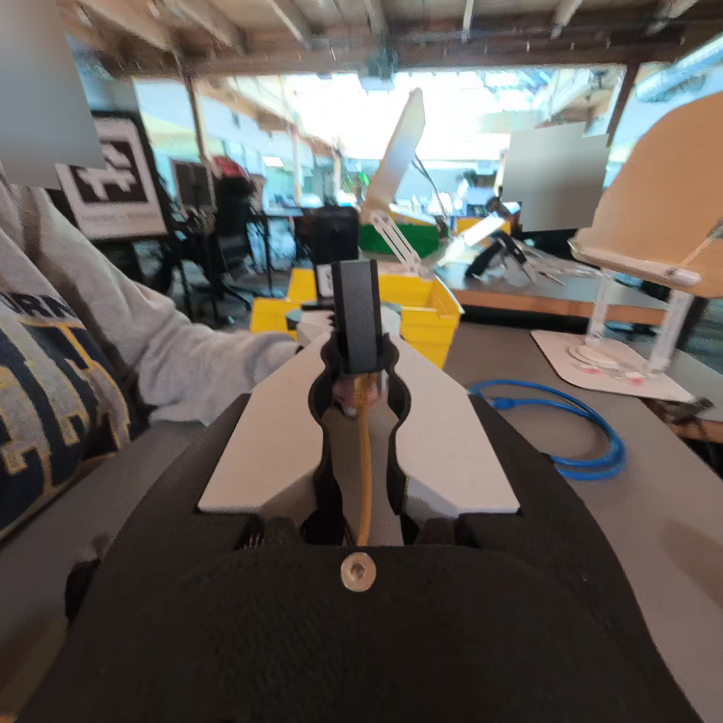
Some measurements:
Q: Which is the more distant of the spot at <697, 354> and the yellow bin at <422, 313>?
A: spot at <697, 354>
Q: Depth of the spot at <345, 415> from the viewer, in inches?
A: 14.1
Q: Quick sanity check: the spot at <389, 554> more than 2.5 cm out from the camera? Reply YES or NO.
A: YES
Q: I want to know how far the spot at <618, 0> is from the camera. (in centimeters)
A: 387.5
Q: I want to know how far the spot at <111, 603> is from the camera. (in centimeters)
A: 5.0
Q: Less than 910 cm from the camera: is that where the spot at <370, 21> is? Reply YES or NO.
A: YES
